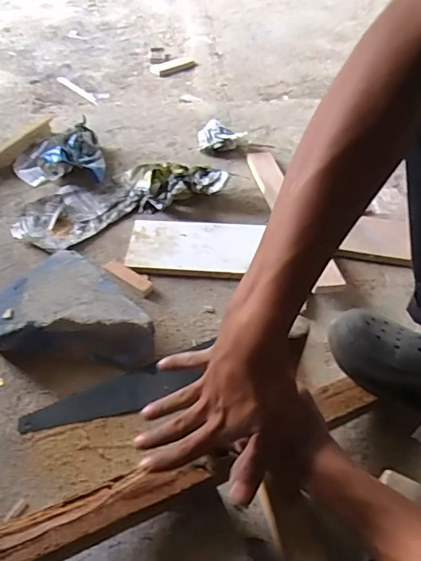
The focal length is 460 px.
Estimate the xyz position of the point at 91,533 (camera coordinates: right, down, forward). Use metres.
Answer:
(-0.113, 0.239, 0.419)

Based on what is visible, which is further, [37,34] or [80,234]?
[37,34]

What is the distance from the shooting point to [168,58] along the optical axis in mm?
1628

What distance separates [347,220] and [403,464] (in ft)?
1.456

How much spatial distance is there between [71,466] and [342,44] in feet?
5.977

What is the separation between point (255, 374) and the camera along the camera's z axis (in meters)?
0.323

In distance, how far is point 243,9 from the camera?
2112 mm

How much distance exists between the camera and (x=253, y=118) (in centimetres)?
126.9

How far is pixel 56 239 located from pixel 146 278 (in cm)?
21.4

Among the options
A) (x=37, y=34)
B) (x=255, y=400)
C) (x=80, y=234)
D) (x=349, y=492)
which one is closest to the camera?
(x=255, y=400)

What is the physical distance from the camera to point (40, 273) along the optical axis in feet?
2.400

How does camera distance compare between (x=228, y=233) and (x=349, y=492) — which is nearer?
(x=349, y=492)

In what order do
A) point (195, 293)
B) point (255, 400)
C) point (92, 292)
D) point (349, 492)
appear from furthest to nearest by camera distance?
point (195, 293)
point (92, 292)
point (349, 492)
point (255, 400)

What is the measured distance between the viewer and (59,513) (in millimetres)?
426

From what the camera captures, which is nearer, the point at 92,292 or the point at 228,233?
the point at 92,292

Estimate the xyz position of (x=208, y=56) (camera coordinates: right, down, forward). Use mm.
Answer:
(-14, -824, 1684)

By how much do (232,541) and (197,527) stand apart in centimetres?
3.9

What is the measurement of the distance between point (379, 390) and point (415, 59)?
0.452 meters

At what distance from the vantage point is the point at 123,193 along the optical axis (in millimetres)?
1008

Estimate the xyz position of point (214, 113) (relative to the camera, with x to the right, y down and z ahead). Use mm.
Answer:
(7, -469, 1287)

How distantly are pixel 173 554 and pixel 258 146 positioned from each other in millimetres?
937

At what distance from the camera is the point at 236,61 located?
1658 millimetres

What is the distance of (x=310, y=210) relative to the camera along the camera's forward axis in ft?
1.008
